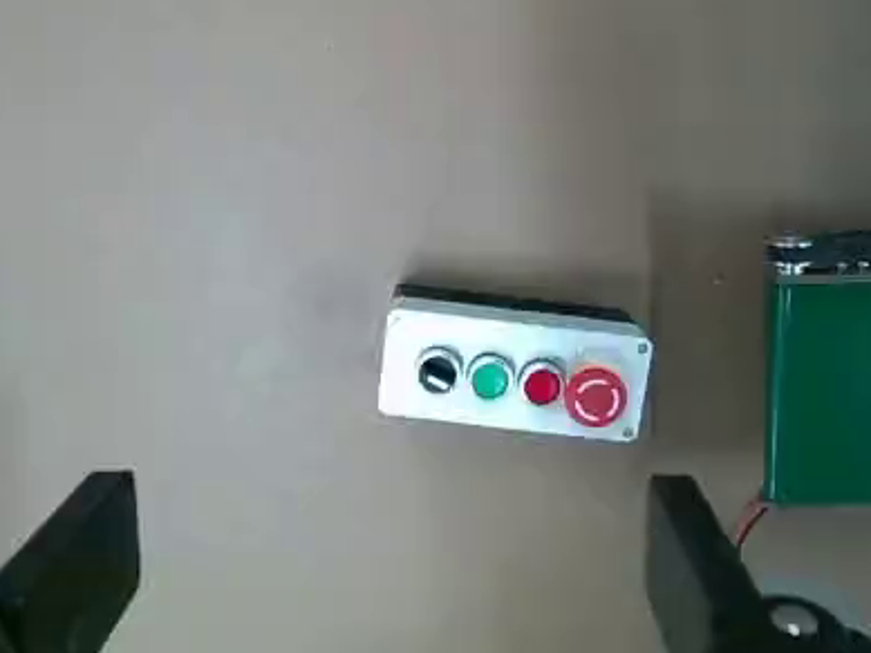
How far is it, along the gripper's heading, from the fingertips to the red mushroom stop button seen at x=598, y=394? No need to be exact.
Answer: Along where the gripper points, the separation between its tips and the red mushroom stop button seen at x=598, y=394 is 374 mm.
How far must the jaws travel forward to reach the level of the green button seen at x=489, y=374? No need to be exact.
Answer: In the gripper's forward direction, the gap from the tips to the green button seen at x=489, y=374 measures 382 mm.
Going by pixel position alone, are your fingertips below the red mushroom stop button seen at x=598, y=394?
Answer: Yes.
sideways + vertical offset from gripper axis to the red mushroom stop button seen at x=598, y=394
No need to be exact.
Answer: The alignment correction needed for the red mushroom stop button seen at x=598, y=394 in gripper coordinates is 98 mm to the right and 114 mm down.
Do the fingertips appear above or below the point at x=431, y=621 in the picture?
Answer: The fingertips appear above the point at x=431, y=621 in the picture.
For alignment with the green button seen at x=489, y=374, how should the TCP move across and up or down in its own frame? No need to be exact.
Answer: In the tool frame, pointing the fingers straight at the green button seen at x=489, y=374 calls for a shift of 30 mm to the right and 104 mm down.
